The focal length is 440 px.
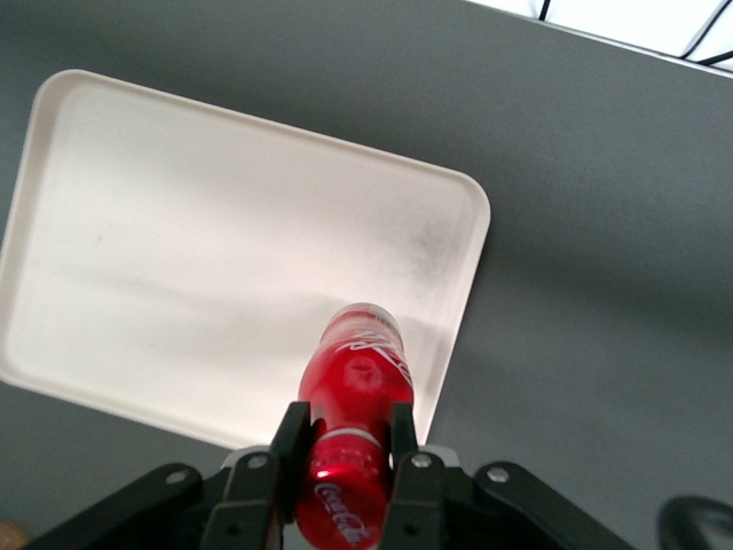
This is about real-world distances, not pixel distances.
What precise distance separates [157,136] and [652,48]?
407 mm

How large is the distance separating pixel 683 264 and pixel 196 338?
0.41 m

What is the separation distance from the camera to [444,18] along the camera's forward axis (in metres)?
0.35

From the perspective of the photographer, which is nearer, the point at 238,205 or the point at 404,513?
the point at 404,513

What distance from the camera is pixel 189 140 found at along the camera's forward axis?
0.36m

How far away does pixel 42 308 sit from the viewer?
0.37 metres

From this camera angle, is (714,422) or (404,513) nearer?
(404,513)

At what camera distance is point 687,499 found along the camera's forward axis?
36.8 centimetres

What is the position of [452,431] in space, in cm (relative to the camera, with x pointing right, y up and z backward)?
(6.8, -13.1, -37.0)

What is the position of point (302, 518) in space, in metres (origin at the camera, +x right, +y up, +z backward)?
(-0.018, -0.064, -0.115)

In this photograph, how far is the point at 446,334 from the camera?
1.192ft

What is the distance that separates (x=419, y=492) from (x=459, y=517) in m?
0.01

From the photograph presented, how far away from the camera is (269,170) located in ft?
1.18

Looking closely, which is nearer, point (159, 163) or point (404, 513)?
point (404, 513)

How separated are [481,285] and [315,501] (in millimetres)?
275

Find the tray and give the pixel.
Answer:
(173, 253)

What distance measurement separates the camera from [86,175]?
14.35 inches

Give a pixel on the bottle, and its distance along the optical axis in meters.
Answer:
(356, 379), 0.157 meters

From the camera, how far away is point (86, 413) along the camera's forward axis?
37.8 cm
